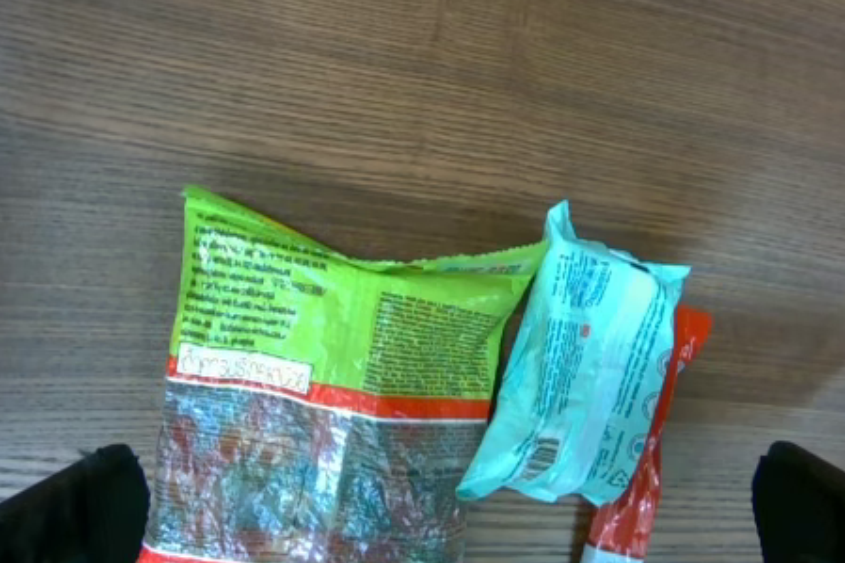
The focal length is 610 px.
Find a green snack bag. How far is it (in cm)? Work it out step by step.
Location: (332, 362)
Endpoints: (166, 393), (481, 437)
Span in pixels = sqrt((481 - 166)^2 + (437 - 393)^2) = 318 px
Real span: about 12.3 cm
Depth = focal length * real span / span in pixels = 610 * 12.3 / 318 = 23.6 cm
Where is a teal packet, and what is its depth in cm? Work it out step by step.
Location: (561, 447)
Endpoints: (540, 498), (622, 251)
Span in pixels = sqrt((622 - 540)^2 + (498 - 251)^2) = 260 px
Real span: about 11.0 cm
Depth = focal length * real span / span in pixels = 610 * 11.0 / 260 = 25.8 cm
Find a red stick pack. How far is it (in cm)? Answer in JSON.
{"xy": [621, 531], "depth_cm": 28.3}
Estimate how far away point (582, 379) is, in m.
0.25
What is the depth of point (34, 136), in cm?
22.6
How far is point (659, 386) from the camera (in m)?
0.26
